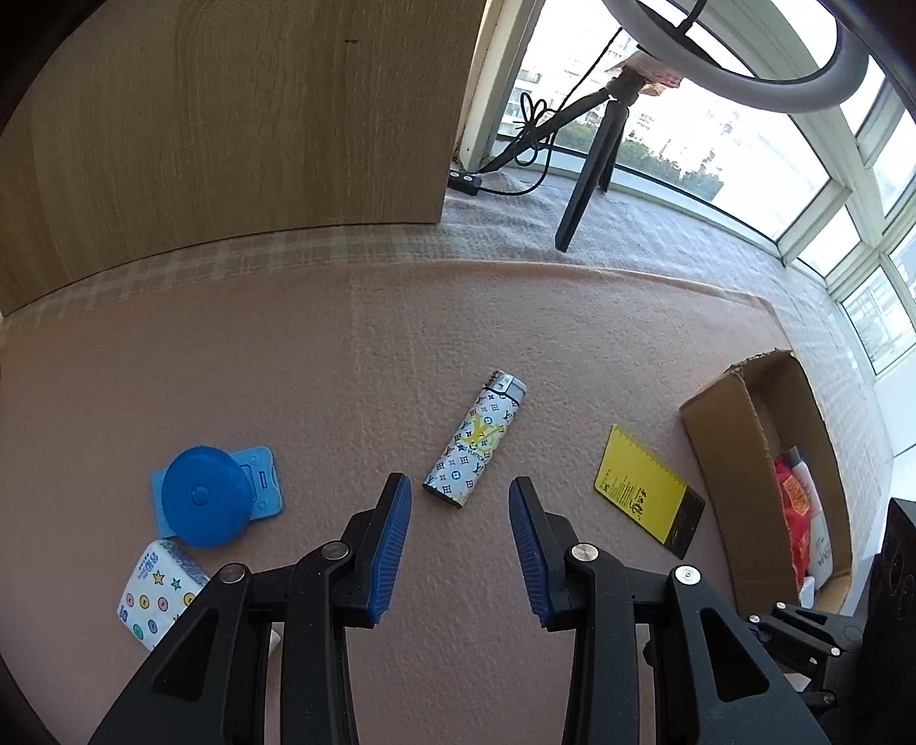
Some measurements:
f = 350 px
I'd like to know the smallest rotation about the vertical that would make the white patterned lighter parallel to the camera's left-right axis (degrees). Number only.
60
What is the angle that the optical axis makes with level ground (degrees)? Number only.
58
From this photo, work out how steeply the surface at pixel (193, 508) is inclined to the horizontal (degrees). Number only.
3
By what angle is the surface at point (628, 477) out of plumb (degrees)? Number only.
89
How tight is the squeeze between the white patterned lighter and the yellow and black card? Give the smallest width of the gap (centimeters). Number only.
6.4
